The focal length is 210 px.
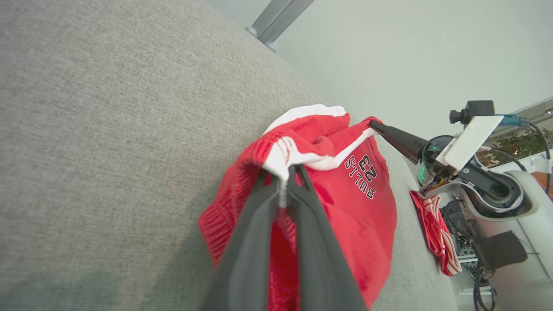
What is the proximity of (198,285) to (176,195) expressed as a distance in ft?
0.175

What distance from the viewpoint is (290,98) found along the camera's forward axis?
0.272 meters

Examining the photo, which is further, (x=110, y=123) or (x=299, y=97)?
(x=299, y=97)

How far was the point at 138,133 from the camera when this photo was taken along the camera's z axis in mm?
126

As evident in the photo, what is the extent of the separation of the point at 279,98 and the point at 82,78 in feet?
0.590

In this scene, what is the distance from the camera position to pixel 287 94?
271 millimetres

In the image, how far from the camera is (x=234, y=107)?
191 mm

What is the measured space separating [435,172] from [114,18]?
34.9 cm

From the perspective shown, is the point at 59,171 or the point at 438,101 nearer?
the point at 59,171

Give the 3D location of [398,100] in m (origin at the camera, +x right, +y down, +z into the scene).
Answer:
(0.474, -0.184, 0.812)

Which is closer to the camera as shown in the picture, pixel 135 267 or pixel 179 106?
pixel 135 267

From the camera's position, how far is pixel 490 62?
2.150 ft

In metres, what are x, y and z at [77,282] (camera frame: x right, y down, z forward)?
(-0.087, 0.059, 0.085)

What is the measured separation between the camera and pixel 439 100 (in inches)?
32.06

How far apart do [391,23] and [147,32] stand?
2.058ft

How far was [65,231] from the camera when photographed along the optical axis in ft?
0.291

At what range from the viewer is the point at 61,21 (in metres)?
0.120

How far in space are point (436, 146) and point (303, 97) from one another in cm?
18.0

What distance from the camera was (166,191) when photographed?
0.124 m

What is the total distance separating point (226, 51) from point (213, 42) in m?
0.015

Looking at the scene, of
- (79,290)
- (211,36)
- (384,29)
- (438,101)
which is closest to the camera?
(79,290)

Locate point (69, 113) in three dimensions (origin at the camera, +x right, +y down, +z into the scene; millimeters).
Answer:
(-110, -18, 106)

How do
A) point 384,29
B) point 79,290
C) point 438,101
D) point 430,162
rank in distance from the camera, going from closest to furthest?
1. point 79,290
2. point 430,162
3. point 384,29
4. point 438,101
